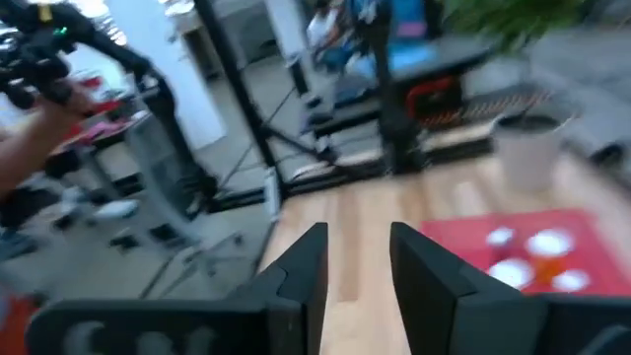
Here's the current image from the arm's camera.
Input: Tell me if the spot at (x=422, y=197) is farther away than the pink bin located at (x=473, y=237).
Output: Yes.
